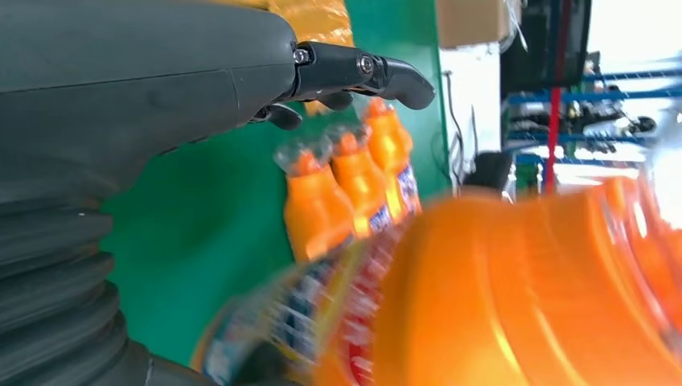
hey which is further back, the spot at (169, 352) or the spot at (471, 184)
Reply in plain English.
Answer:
The spot at (471, 184) is the farther one.
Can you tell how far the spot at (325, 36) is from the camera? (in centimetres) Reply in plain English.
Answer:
38.1 centimetres or so.
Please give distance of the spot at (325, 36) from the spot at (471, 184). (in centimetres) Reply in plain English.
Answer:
They're about 59.0 centimetres apart.
